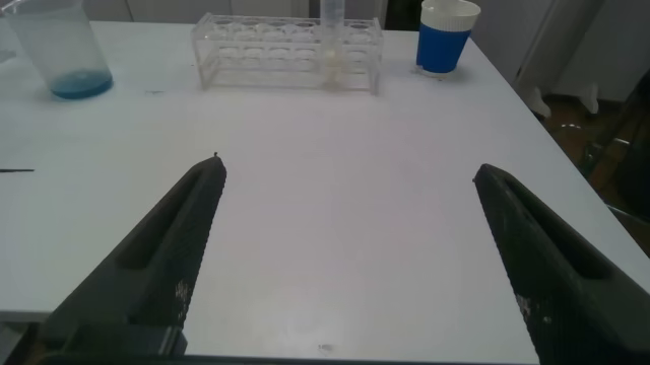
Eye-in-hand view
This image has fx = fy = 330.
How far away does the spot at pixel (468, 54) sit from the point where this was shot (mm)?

About 547mm from the camera.

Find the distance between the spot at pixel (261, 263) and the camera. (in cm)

The camera is 25.6cm from the spot at pixel (261, 263).

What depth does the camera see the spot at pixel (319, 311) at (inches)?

It's 9.1in away.

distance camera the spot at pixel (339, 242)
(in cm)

Around 27.0cm.

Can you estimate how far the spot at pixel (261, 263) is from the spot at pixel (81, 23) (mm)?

Close to 363mm.

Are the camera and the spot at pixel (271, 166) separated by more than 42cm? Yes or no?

No.

